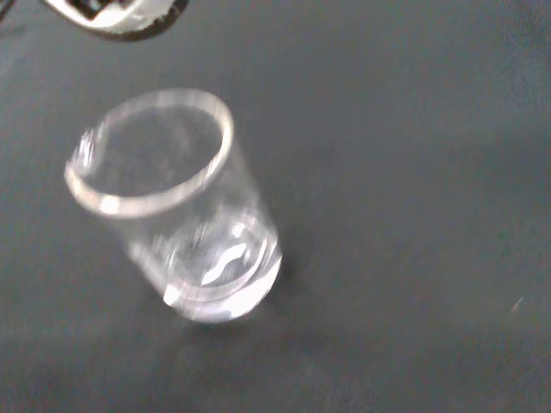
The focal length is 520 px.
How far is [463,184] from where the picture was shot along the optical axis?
29.2 cm

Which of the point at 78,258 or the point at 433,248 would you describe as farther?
the point at 78,258

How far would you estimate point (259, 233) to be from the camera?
0.268m

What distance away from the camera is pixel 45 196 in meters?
0.364

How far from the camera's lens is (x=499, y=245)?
262 millimetres

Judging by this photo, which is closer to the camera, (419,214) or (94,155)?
(94,155)

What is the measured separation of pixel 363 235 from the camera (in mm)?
284

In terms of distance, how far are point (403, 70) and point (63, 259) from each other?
0.838ft

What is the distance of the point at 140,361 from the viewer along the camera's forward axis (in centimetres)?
26.3

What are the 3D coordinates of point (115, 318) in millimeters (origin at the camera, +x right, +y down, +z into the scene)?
(-87, 60, 284)

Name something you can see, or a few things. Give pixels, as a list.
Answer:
- single beaker (173, 206)

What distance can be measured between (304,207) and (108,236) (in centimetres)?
12.2

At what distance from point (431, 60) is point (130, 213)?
9.88 inches

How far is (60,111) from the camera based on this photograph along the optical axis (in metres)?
0.429

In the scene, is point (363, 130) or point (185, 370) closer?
point (185, 370)

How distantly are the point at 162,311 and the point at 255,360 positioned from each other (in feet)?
0.203

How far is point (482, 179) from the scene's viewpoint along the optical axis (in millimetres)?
291

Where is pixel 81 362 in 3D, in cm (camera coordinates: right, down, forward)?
(-10.0, 7.9, 27.1)
